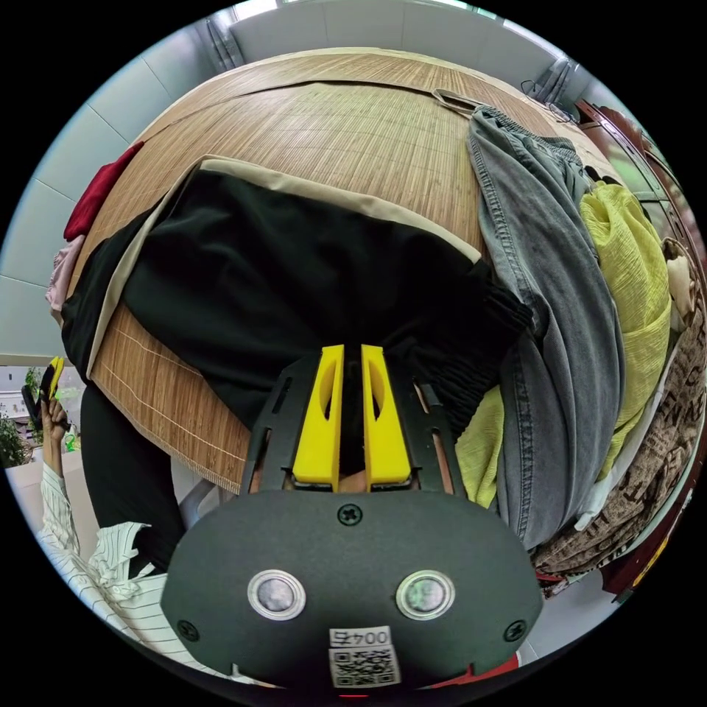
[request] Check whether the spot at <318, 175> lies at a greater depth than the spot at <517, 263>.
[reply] yes
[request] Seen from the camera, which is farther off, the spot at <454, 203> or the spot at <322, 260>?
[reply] the spot at <454, 203>
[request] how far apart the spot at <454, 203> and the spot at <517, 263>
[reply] 5.4 inches
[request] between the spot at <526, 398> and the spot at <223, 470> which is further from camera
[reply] the spot at <223, 470>
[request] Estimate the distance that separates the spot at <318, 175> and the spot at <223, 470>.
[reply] 16.5 inches
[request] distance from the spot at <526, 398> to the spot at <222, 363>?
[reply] 12.5 inches
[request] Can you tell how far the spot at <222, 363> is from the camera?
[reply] 7.4 inches
